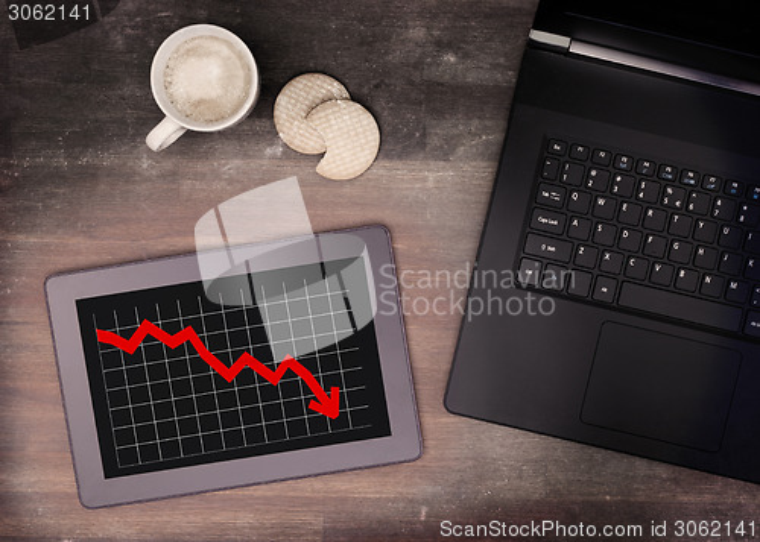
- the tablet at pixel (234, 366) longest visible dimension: 26 cm
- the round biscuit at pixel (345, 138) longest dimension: 6 cm
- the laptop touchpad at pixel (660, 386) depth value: 72 cm
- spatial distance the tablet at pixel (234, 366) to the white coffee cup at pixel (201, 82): 22 cm
